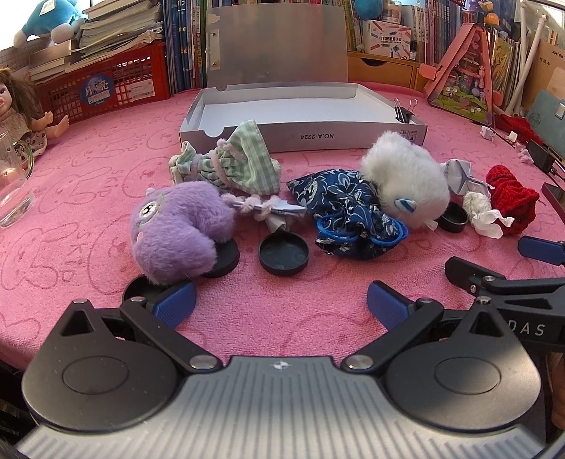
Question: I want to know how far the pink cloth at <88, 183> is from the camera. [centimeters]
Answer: I'd estimate 25cm.

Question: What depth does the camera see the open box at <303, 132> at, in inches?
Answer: It's roughly 11in from the lens.

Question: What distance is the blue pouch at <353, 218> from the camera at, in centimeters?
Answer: I'd say 16cm.

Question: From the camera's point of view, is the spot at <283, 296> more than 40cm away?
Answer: No

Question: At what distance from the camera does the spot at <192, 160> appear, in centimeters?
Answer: 21cm.

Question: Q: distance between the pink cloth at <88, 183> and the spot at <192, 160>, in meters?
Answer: ~0.16m

